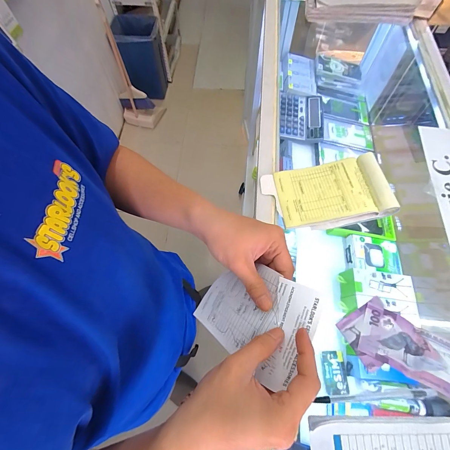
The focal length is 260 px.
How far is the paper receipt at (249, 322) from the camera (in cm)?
30.1
